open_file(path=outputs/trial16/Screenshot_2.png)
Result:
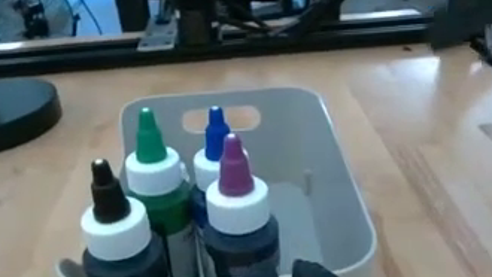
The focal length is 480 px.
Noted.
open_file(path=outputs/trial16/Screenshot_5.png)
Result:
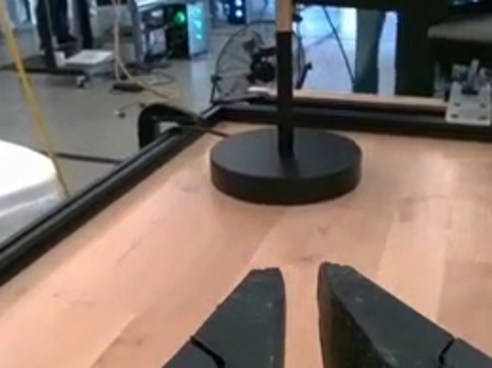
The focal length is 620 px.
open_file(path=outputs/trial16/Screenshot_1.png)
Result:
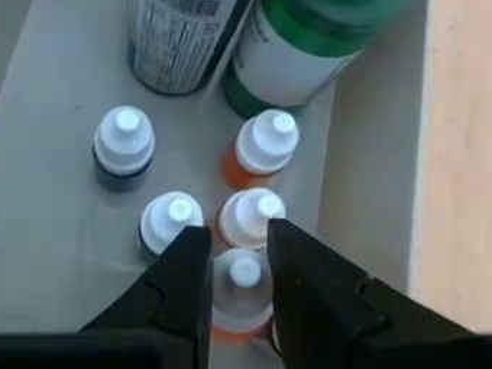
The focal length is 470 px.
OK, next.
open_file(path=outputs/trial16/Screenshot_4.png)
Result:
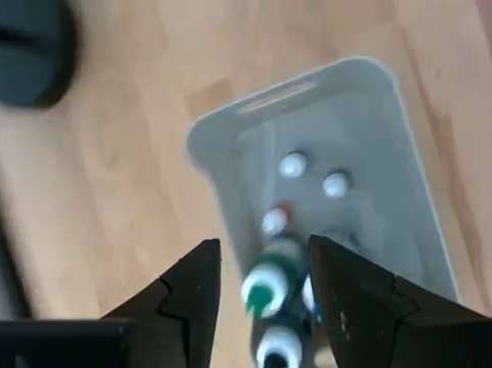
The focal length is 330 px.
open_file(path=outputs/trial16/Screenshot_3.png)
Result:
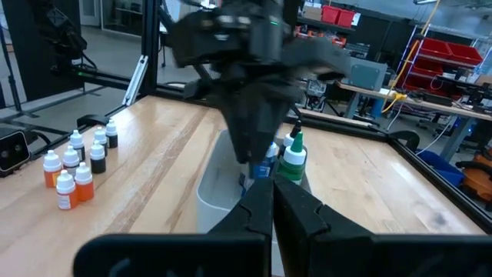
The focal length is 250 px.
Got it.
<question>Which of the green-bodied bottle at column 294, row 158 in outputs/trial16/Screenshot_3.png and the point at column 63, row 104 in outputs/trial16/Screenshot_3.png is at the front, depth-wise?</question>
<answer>the green-bodied bottle at column 294, row 158 in outputs/trial16/Screenshot_3.png</answer>
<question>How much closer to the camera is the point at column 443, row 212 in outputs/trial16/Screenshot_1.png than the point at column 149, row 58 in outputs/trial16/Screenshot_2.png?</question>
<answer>499 mm</answer>
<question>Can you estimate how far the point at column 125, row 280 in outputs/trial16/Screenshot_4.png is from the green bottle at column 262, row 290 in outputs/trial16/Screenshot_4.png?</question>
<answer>218 mm</answer>
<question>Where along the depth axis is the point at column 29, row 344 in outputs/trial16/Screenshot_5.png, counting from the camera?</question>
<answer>393 mm</answer>
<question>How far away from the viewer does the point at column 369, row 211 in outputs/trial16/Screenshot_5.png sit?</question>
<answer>557 mm</answer>
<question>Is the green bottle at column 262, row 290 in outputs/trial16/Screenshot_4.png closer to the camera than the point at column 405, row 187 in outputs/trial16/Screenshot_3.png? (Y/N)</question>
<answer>Y</answer>
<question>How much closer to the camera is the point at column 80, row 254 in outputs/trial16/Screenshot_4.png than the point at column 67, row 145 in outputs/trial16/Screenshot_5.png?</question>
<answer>2744 mm</answer>
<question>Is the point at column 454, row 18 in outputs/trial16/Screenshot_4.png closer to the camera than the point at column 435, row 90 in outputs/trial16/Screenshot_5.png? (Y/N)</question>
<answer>Y</answer>
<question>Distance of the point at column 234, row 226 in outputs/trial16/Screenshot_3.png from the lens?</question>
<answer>61 mm</answer>
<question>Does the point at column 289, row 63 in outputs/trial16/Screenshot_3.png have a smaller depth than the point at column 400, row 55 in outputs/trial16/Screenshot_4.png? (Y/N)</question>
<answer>Y</answer>
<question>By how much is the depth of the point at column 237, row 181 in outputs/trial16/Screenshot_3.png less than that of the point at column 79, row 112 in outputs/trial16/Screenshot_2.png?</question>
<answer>158 mm</answer>
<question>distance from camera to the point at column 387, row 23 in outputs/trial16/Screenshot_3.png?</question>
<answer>3639 mm</answer>
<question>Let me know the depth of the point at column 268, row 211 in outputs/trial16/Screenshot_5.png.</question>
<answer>563 mm</answer>
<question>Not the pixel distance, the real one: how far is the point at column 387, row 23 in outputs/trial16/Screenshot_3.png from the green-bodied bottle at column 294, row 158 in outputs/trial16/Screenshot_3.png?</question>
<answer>4250 mm</answer>
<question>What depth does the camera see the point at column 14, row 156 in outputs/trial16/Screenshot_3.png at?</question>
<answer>324 mm</answer>
